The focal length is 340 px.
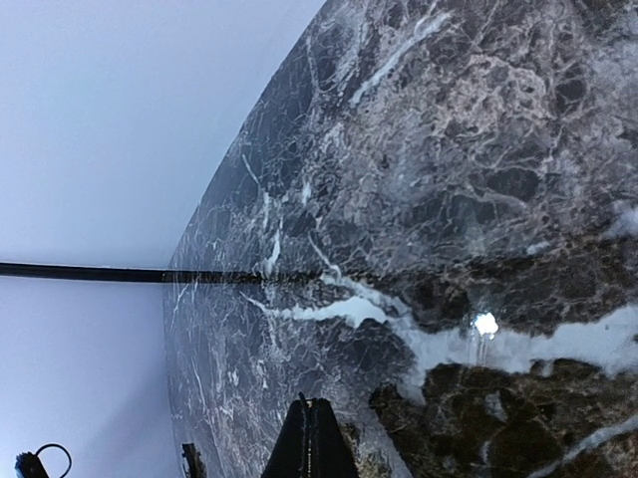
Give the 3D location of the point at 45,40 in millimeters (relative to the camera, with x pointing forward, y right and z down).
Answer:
(127, -147, -111)

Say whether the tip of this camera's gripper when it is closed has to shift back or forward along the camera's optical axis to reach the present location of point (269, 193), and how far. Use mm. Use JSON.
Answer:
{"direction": "forward", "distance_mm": 76}

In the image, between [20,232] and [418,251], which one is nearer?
[418,251]

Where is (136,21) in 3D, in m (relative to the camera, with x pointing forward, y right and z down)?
(0.133, -0.088, -0.110)

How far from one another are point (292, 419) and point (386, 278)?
0.045 meters

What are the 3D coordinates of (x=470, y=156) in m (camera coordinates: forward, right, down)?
(0.068, 0.035, -0.018)

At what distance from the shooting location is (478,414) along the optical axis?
2.36 inches

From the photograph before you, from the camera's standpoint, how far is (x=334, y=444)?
6.8 cm

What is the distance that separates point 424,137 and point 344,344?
67 millimetres

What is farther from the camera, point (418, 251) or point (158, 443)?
point (158, 443)

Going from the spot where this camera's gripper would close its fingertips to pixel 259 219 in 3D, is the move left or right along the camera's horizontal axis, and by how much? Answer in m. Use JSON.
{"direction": "left", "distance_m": 0.027}

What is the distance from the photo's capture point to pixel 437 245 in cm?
7.6

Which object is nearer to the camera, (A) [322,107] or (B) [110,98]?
(A) [322,107]

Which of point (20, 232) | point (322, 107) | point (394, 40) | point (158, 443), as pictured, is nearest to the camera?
point (394, 40)

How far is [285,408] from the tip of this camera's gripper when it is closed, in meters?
0.058

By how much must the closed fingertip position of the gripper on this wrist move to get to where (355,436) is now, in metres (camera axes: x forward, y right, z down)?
(0.003, 0.014, 0.012)

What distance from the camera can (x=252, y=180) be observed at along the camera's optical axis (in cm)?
19.7

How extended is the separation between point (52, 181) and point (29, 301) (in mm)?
608

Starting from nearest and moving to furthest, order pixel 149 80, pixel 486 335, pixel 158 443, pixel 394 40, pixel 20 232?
pixel 486 335 < pixel 394 40 < pixel 149 80 < pixel 20 232 < pixel 158 443

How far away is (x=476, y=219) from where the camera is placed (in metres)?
0.066

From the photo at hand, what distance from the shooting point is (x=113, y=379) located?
2.299 feet

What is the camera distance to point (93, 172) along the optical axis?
0.916 ft

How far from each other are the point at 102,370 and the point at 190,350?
52.0 centimetres

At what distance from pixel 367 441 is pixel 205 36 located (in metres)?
0.192

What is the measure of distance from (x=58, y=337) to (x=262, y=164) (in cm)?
81.8

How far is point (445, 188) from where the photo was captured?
0.243 feet

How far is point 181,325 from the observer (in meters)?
0.456
